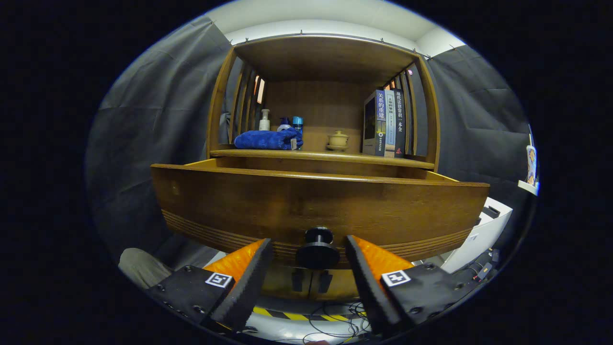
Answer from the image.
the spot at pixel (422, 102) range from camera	97.8 cm.
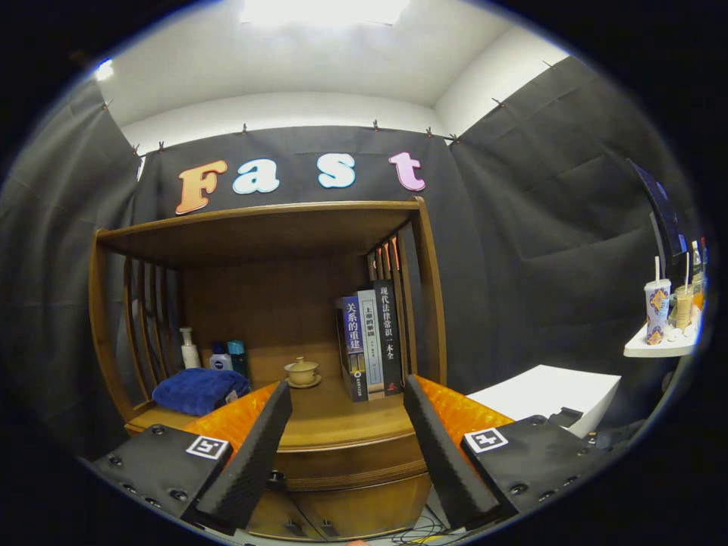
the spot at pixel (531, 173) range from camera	111.9 cm.
